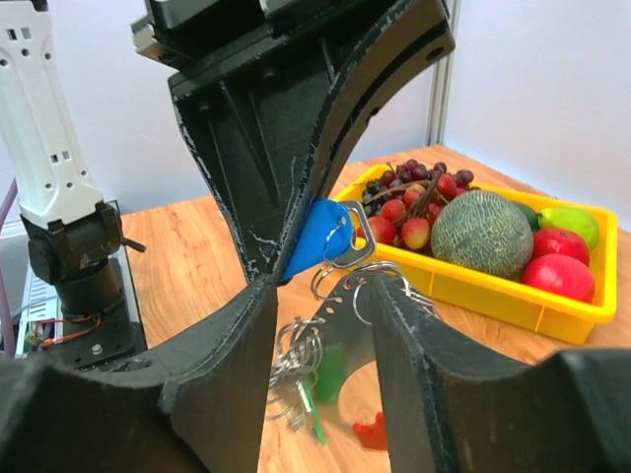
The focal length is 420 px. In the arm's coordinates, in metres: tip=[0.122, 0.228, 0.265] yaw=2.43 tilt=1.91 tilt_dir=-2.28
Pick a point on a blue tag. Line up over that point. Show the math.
Blue tag: pixel (326, 214)
Spot straight below the gripper: below the image
Error right in the image ≈ 0.006 m
Error up in the image ≈ 0.019 m
Image right, in the arm's axes = (cos(yaw), sin(yaw)) = (cos(2.43), sin(2.43)) = (-0.757, 0.653)
Image up, in the arm's axes = (-sin(yaw), cos(yaw)) = (-0.653, -0.757)
Move = error right * image right + error up * image up = 0.006 * (-0.757, 0.653) + 0.019 * (-0.653, -0.757) = (-0.017, -0.010) m
Goal = tip + move = (0.122, 0.228) + (-0.017, -0.010) = (0.105, 0.218) m
Distance to move = sqrt((-0.017)^2 + (-0.010)^2) = 0.01972 m
Lined up to begin with (within 0.02 m)? 0.01972 < 0.02, so yes
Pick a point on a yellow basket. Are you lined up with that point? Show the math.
Yellow basket: pixel (562, 317)
Spot straight below the gripper: below the image
Error right in the image ≈ 0.253 m
Error up in the image ≈ 0.221 m
Image right, in the arm's axes = (cos(yaw), sin(yaw)) = (cos(2.43), sin(2.43)) = (-0.757, 0.653)
Image up, in the arm's axes = (-sin(yaw), cos(yaw)) = (-0.653, -0.757)
Move = error right * image right + error up * image up = 0.253 * (-0.757, 0.653) + 0.221 * (-0.653, -0.757) = (-0.336, -0.002) m
Goal = tip + move = (0.122, 0.228) + (-0.336, -0.002) = (-0.214, 0.226) m
Distance to move = sqrt((-0.336)^2 + (-0.002)^2) = 0.336 m
Lined up (within 0.02 m)? 0.336 >= 0.02, so no
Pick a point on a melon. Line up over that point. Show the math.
Melon: pixel (480, 236)
Spot straight below the gripper: below the image
Error right in the image ≈ 0.175 m
Error up in the image ≈ 0.288 m
Image right, in the arm's axes = (cos(yaw), sin(yaw)) = (cos(2.43), sin(2.43)) = (-0.757, 0.653)
Image up, in the arm's axes = (-sin(yaw), cos(yaw)) = (-0.653, -0.757)
Move = error right * image right + error up * image up = 0.175 * (-0.757, 0.653) + 0.288 * (-0.653, -0.757) = (-0.321, -0.104) m
Goal = tip + move = (0.122, 0.228) + (-0.321, -0.104) = (-0.199, 0.124) m
Distance to move = sqrt((-0.321)^2 + (-0.104)^2) = 0.337 m
Lined up to begin with (within 0.02 m)? 0.337 >= 0.02, so no
